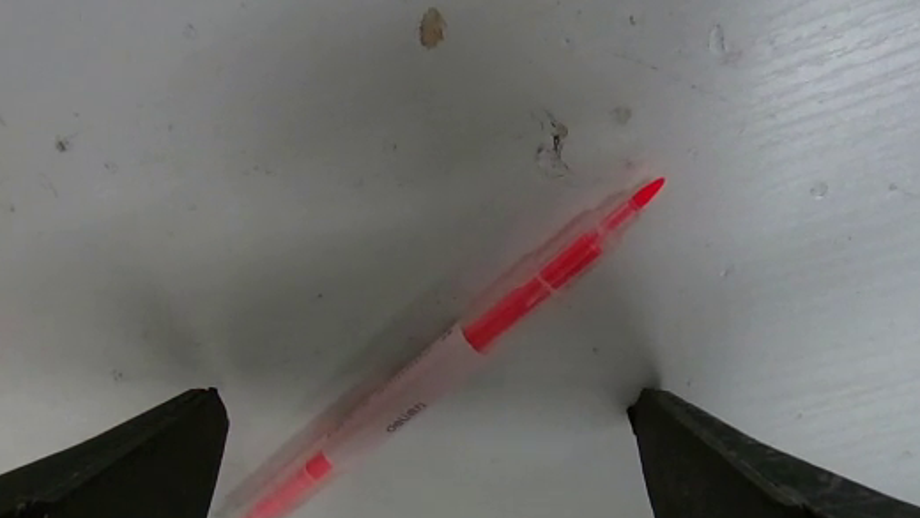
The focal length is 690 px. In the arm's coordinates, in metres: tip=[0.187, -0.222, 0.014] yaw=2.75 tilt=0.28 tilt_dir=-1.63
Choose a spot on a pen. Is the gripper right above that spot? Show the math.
Pen: at (398, 402)
Spot straight below the gripper: (430, 396)
Offset right in the image: about -0.006 m
Offset up in the image: about -0.003 m
Image right, in the arm's axes = (cos(yaw), sin(yaw)) = (cos(2.75), sin(2.75)) = (-0.924, 0.382)
Image up, in the arm's axes = (-sin(yaw), cos(yaw)) = (-0.382, -0.924)
Move = offset right * image right + offset up * image up = -0.006 * (-0.924, 0.382) + (-0.003) * (-0.382, -0.924) = (0.007, 0.000) m
Target = tip + move = (0.187, -0.222) + (0.007, 0.000) = (0.194, -0.222) m
Length of the move = sqrt(0.007^2 + 0.000^2) = 0.007 m
Lined up (within 0.02 m)? 0.007 < 0.02, so yes
